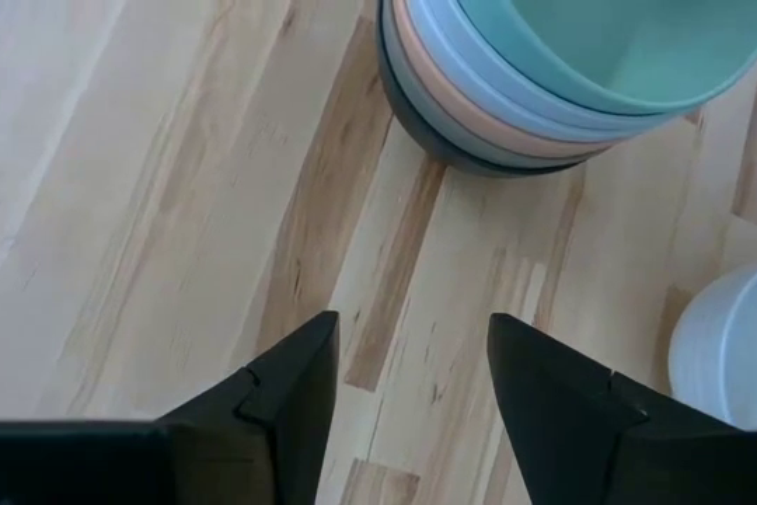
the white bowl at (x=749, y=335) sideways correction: right: 25 centimetres
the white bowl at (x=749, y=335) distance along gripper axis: 18 centimetres
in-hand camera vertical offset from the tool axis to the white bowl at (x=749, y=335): down: 10 centimetres
